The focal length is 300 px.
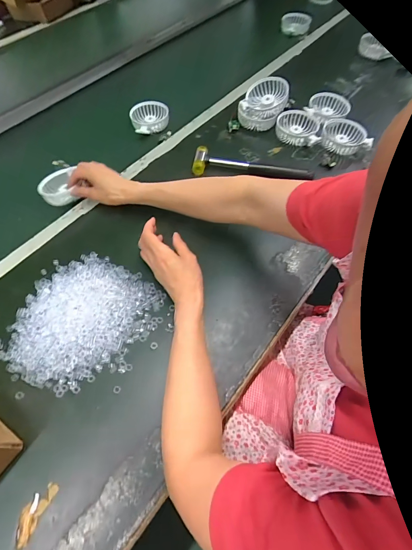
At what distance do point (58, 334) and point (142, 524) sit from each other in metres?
0.25

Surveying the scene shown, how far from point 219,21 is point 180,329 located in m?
1.24

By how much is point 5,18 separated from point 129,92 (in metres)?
0.58

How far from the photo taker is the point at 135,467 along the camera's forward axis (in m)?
0.36

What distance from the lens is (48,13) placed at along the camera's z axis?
105.2cm

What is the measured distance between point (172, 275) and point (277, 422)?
262 mm

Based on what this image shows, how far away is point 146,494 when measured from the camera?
35.3cm

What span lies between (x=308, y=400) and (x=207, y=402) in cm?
11.5

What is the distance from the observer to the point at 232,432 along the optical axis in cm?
42.8

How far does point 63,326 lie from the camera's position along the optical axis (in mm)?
422

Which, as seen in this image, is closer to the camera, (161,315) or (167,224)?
(161,315)

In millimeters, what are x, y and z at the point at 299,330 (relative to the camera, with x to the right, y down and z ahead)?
(165, 99, 539)

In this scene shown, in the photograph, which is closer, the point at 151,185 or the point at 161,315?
the point at 161,315

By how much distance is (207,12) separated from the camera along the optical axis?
104.0 cm

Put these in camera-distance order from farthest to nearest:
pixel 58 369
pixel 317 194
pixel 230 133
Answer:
1. pixel 230 133
2. pixel 58 369
3. pixel 317 194

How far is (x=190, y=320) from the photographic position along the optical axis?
0.42 meters

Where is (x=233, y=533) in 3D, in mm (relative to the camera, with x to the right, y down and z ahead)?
(19, 178, 209)

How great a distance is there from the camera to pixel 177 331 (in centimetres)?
40.7

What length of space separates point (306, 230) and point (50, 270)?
39.9cm

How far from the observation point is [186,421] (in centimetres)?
33.8

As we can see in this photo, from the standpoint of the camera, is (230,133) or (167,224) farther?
(230,133)

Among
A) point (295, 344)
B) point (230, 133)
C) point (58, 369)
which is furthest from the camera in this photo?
point (230, 133)

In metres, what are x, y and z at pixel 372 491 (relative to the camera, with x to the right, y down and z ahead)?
(0.095, 0.123, 0.173)
